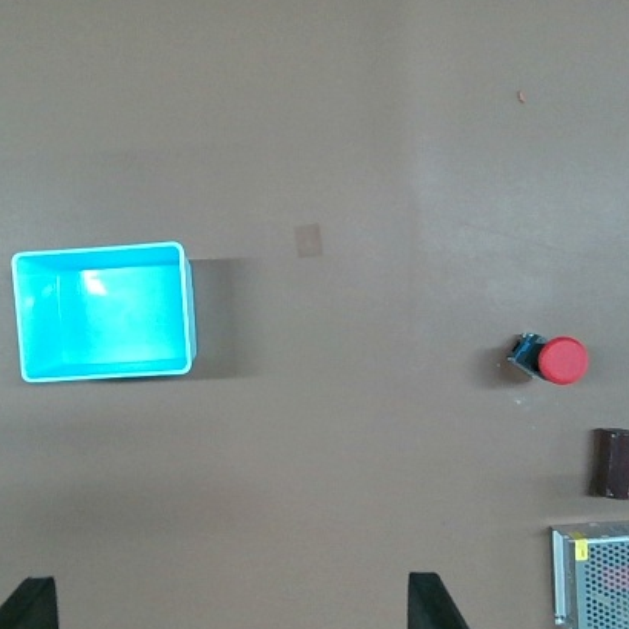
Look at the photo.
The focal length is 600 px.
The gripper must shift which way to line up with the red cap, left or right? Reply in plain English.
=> To line up with the red cap, the gripper must shift right.
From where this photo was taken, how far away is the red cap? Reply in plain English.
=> Looking through the camera, the red cap is about 47.2 centimetres away.
